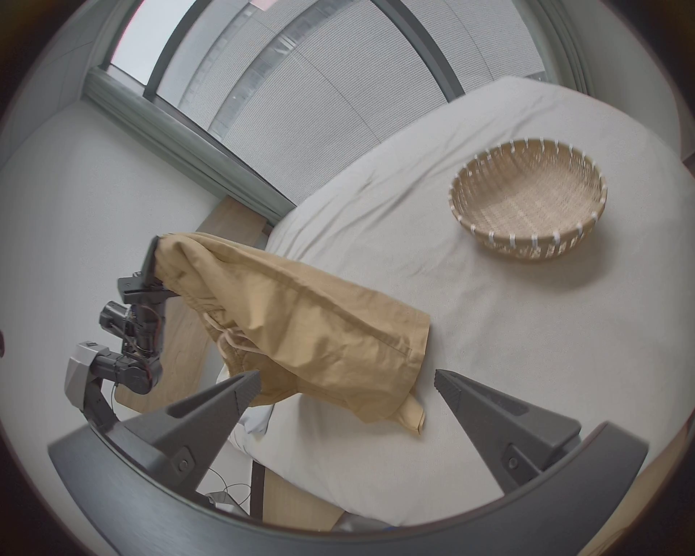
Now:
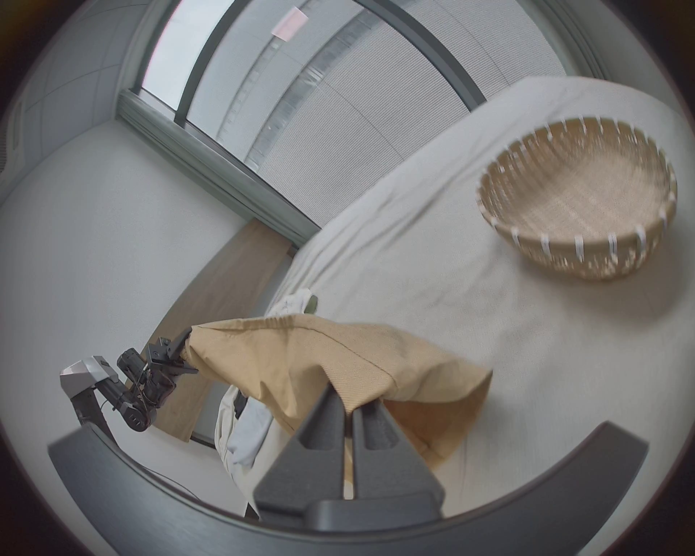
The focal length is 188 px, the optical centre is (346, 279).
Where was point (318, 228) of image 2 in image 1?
[294, 205]
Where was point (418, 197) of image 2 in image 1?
[397, 184]
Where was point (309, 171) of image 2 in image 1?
[285, 147]
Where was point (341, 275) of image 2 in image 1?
[328, 251]
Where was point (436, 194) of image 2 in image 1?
[413, 183]
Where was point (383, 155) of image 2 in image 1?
[360, 136]
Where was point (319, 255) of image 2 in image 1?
[300, 232]
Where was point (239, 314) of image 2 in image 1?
hidden
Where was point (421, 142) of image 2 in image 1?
[398, 126]
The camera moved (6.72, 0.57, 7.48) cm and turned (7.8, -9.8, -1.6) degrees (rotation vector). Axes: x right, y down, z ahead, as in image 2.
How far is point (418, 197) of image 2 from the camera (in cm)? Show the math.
Match in image 1: (397, 184)
Lens distortion: too large to triangulate
Depth: about 50.5 cm
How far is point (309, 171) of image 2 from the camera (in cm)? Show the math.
Match in image 1: (285, 147)
Lens distortion: too large to triangulate
Depth: about 119.6 cm
